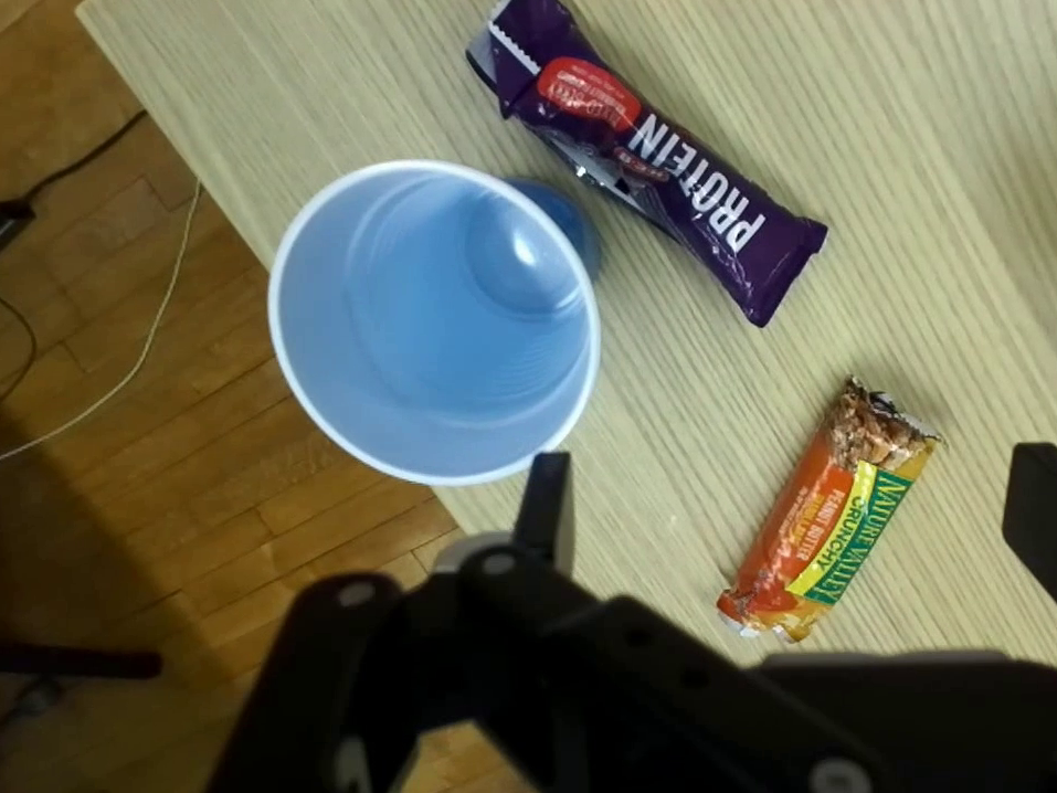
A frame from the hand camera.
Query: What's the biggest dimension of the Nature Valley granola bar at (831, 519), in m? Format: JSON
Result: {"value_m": 0.117}
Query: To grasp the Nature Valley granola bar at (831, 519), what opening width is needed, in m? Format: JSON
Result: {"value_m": 0.043}
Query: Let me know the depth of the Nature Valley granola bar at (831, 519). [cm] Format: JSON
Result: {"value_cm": 33.0}
